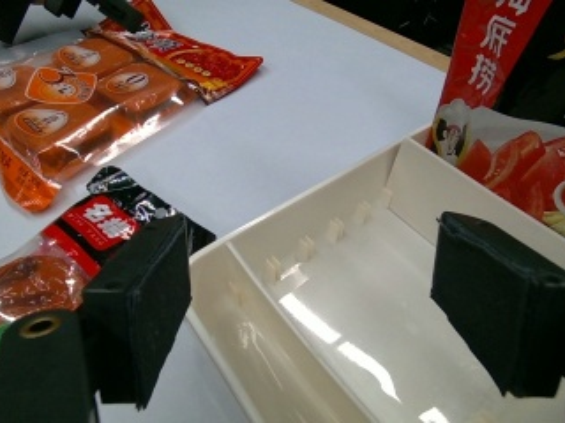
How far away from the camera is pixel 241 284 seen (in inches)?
7.37

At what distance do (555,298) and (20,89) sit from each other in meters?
0.372

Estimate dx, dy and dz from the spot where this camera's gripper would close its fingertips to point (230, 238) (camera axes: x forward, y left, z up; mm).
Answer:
(73, 33, -5)

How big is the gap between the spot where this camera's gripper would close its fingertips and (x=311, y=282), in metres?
0.121

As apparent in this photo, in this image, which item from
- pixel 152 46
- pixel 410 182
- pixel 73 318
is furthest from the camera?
pixel 152 46

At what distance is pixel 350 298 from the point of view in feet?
0.733

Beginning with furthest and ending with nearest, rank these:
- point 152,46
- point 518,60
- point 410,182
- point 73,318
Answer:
1. point 152,46
2. point 410,182
3. point 518,60
4. point 73,318

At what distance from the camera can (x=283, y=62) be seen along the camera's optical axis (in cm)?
41.1

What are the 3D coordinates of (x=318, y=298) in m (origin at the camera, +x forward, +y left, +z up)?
(0.222, -0.021, -0.051)

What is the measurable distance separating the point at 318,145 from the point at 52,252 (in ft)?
0.683

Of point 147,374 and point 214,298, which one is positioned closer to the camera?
point 147,374

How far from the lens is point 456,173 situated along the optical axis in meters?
0.213

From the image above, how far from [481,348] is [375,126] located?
0.283 m

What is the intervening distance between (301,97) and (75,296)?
25.9 cm

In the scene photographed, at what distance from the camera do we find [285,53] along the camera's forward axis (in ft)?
1.386

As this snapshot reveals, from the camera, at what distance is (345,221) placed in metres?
0.250

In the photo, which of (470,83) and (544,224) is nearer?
(544,224)

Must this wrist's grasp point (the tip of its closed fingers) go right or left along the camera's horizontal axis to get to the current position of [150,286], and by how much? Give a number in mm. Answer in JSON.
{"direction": "left", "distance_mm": 33}

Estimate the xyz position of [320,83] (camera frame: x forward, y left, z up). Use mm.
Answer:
(385, -38, 129)

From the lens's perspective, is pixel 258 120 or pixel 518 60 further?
pixel 258 120

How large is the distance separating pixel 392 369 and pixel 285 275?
77mm

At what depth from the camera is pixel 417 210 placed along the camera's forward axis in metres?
0.249

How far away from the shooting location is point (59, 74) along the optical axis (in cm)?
33.1

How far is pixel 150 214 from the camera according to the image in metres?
0.252

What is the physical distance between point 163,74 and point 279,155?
141 mm

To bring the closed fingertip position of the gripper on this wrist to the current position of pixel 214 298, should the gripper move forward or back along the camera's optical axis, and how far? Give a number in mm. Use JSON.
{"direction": "forward", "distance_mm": 89}

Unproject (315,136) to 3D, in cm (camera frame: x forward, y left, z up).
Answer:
(32.7, -2.8, 6.4)
